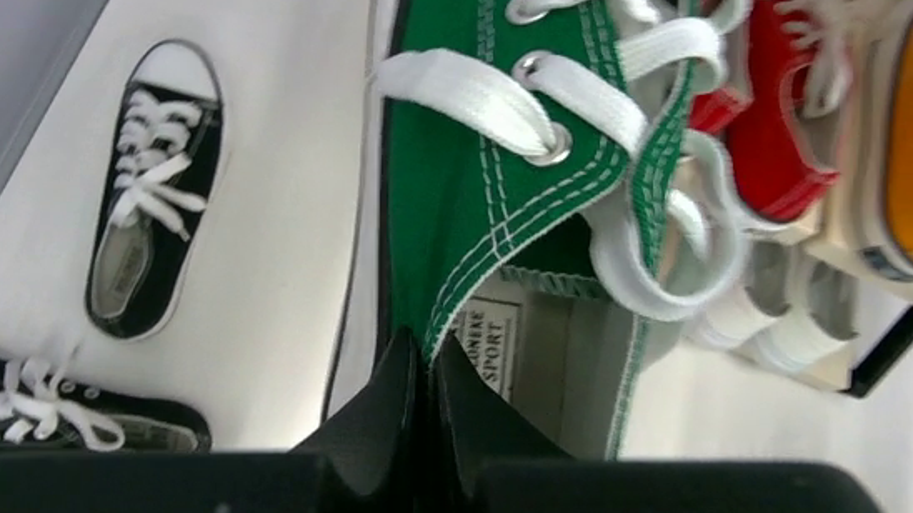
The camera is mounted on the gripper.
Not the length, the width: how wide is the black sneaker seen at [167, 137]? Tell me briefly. It measures about 7.2 centimetres.
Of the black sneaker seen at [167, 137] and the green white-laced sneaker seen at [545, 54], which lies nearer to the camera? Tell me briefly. I'd say the green white-laced sneaker.
